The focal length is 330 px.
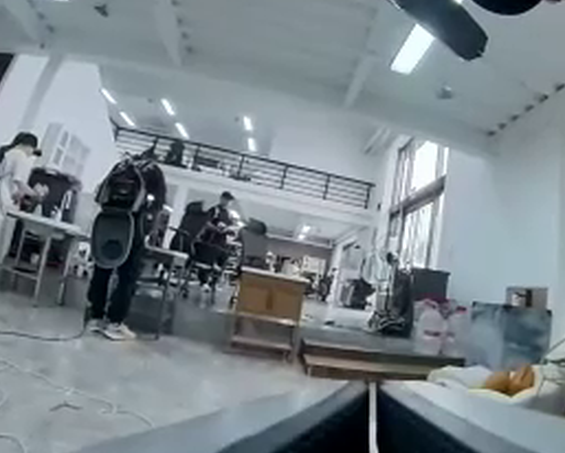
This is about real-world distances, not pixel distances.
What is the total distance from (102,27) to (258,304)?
11.160 ft

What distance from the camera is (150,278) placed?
3455 millimetres

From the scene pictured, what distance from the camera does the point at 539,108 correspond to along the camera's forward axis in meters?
2.548

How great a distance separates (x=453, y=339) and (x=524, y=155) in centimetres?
215.8

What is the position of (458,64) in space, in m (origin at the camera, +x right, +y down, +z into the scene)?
(1.543, -1.501, 2.506)

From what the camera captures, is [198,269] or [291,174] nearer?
[198,269]

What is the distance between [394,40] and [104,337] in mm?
3382

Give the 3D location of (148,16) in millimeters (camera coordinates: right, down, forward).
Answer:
(-1427, -2050, 2974)

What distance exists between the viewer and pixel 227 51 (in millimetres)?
3319

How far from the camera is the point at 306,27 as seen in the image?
266.8cm

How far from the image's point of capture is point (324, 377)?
2.510m

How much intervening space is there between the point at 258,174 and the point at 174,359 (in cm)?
478.3

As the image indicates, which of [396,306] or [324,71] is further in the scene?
[396,306]

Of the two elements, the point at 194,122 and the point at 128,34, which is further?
the point at 194,122

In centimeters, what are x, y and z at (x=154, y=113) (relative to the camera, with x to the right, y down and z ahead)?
(-286.7, -243.9, 709.6)

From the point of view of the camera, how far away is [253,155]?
6.781 metres

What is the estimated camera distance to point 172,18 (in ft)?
9.412

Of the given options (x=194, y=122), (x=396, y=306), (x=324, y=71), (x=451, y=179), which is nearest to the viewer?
(x=324, y=71)

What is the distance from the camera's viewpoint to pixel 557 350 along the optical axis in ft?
6.739

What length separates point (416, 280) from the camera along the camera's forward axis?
3.597m

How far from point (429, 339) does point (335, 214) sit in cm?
376.5

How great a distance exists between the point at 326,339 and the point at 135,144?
6713 millimetres

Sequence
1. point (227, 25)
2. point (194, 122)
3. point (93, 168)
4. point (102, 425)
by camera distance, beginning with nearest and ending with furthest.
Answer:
point (102, 425) → point (227, 25) → point (93, 168) → point (194, 122)
